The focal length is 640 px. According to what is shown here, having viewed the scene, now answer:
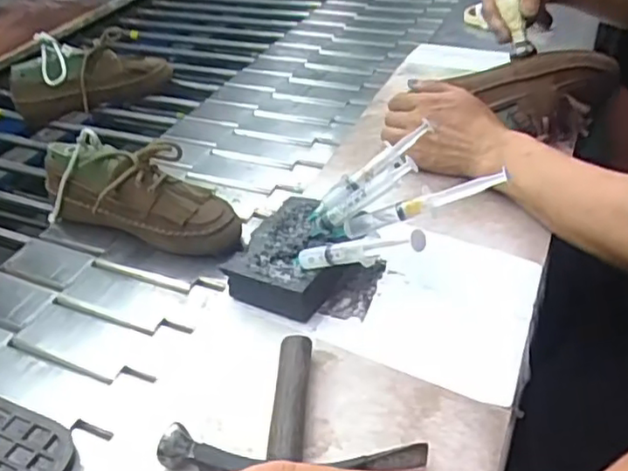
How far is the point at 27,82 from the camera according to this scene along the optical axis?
93.9cm

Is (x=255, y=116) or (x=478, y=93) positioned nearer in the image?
(x=478, y=93)

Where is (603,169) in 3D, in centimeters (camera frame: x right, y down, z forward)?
(25.1, -5.7, 56.9)

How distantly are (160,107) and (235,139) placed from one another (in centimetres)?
18.8

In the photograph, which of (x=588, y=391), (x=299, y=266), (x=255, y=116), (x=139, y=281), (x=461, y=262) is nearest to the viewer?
(x=299, y=266)

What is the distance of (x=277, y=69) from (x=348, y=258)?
68.6 cm

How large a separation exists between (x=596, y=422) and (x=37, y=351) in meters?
0.604

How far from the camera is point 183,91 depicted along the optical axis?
1.081m

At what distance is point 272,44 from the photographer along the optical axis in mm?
1217

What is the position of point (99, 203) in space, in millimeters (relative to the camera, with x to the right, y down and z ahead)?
(-241, -36, 702)

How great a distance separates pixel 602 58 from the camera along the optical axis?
73.4cm

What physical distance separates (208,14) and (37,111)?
2.155 feet

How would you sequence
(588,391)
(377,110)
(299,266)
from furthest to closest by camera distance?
(377,110) → (588,391) → (299,266)

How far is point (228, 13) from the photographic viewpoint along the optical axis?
5.117 feet

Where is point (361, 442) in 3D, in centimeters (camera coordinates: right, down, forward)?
(3.2, 14.2, 43.8)

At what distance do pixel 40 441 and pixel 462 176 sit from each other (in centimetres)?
47.9

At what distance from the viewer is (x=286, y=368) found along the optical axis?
460 mm

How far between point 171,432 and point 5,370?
0.785ft

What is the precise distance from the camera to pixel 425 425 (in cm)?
44.7

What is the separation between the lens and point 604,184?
566 millimetres

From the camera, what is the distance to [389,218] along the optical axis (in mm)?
546

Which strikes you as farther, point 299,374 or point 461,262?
point 461,262
